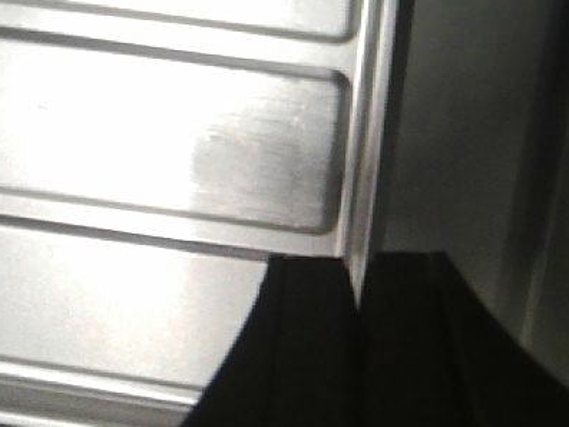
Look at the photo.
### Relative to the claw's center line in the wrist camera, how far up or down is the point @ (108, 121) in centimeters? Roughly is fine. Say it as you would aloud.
up: one centimetre

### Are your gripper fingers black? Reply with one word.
Yes

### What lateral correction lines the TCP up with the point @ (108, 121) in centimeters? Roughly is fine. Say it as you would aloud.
left: five centimetres

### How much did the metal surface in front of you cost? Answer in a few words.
I can't tell from the photo.

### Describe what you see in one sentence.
A blurry close-up of a shiny, silvery metal surface with recessed rectangular panels and raised ridges, next to a darker grey area, with black gripper fingers at the bottom.

